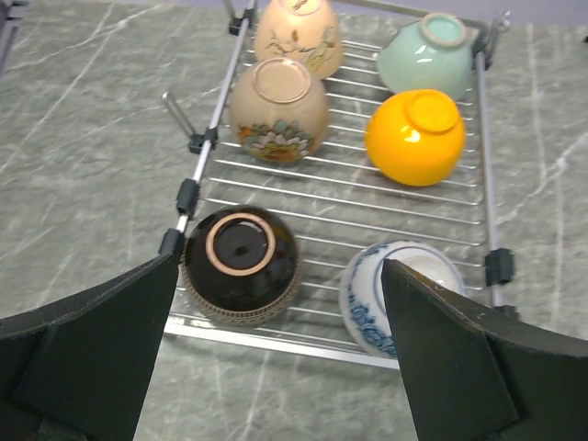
> What is the depth value of pixel <42, 152> (m)? Reply in plain English.
The camera is separated from pixel <42, 152> by 0.420m.
> Give me the range from the camera to pixel <91, 82>. Answer in m. Reply in plain English.
Measured from the camera, pixel <91, 82> is 0.466m away.
> What's the length of the vector from pixel <546, 206> to pixel <91, 82> (m)? Reply in plain English.
Pixel <546, 206> and pixel <91, 82> are 0.605m apart.
> Guess how far pixel <404, 98> is from the lens. Answer in m. Reply in plain English.
In this image, the depth of pixel <404, 98> is roughly 0.372m.
> From this vantage point, how far off is pixel <279, 191> (m)? Reply in plain English.
The z-distance from the camera to pixel <279, 191> is 0.423m.
